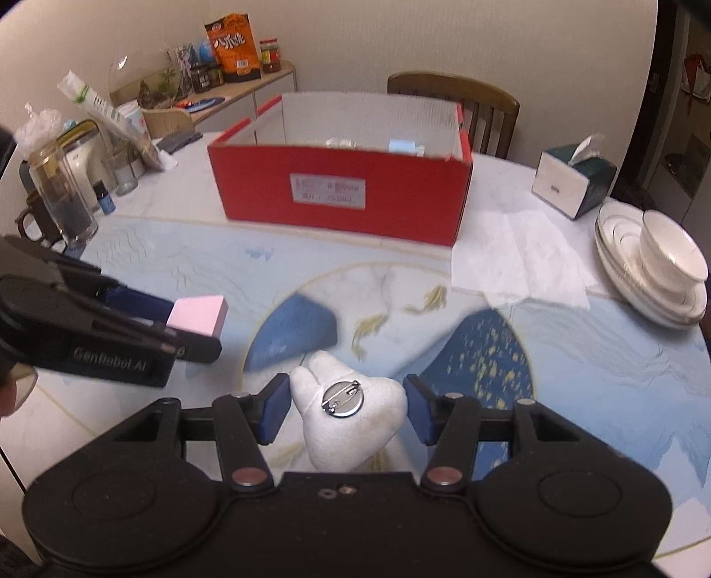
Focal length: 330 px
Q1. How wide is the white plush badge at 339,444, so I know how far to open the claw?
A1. Roughly 0.043 meters

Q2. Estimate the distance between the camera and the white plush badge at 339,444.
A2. Roughly 0.121 meters

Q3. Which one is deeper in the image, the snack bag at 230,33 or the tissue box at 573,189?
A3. The snack bag

